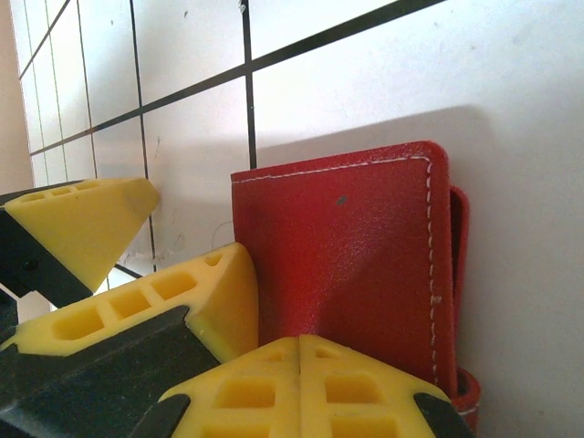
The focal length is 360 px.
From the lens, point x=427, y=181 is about 7 cm away.
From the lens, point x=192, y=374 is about 8 cm away.
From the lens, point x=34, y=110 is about 43 cm away.
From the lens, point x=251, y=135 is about 13 cm away.
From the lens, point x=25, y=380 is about 7 cm away.
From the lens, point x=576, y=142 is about 6 cm away.
